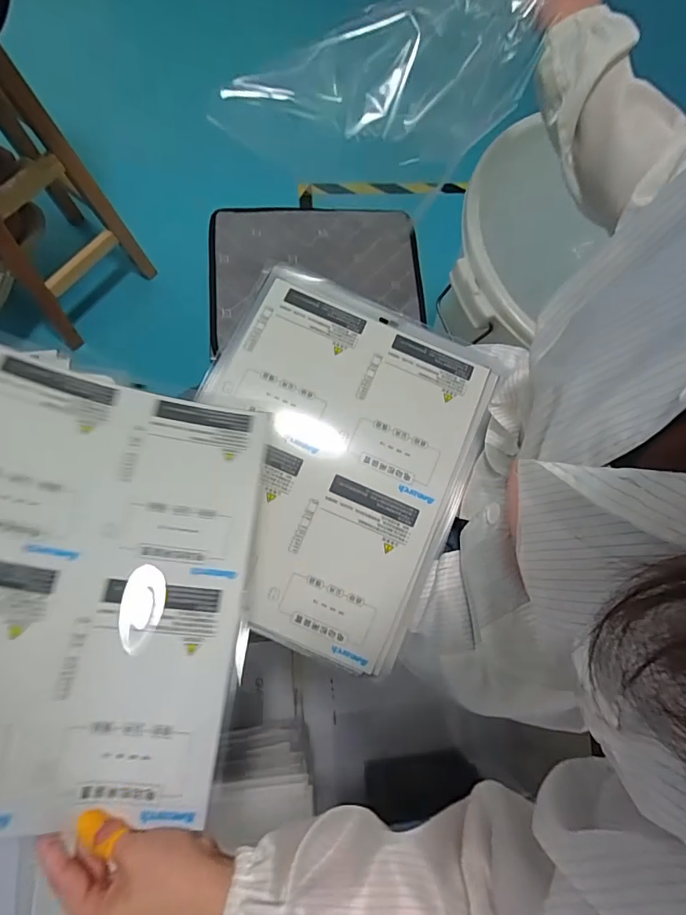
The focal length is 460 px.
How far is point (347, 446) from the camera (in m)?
0.503
